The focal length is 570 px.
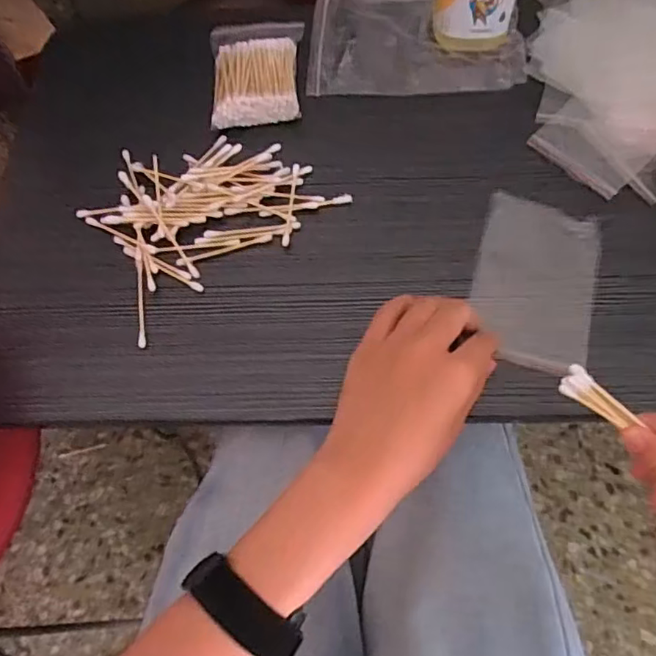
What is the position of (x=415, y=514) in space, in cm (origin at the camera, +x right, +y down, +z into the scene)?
(5.6, 11.9, 36.6)

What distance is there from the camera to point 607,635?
29.06 inches

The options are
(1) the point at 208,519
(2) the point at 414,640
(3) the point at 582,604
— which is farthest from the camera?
(3) the point at 582,604

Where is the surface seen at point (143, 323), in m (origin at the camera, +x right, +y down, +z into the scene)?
(-0.127, -0.003, 0.396)

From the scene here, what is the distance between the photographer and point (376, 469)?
30.0 centimetres

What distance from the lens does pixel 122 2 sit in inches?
45.22

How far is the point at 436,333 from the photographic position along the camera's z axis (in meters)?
0.317

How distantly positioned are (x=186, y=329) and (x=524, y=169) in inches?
10.93

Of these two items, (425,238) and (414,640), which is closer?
(414,640)

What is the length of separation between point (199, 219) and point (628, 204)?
1.019ft

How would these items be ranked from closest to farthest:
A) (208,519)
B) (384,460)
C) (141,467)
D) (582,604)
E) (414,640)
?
(384,460) → (414,640) → (208,519) → (582,604) → (141,467)

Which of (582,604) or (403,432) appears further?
(582,604)

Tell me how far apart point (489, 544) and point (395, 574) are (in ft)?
0.207

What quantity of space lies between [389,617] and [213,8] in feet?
4.183

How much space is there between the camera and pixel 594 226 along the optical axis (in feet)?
1.313

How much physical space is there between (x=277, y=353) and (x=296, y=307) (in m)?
0.037

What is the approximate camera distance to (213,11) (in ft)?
4.095

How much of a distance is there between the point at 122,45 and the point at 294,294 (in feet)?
1.870

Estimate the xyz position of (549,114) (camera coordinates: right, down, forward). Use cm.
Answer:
(17.2, -16.6, 44.6)

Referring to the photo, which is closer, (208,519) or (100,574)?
(208,519)

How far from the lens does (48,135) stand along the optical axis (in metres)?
0.641

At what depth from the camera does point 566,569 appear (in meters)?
0.775

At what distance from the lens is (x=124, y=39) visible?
773mm
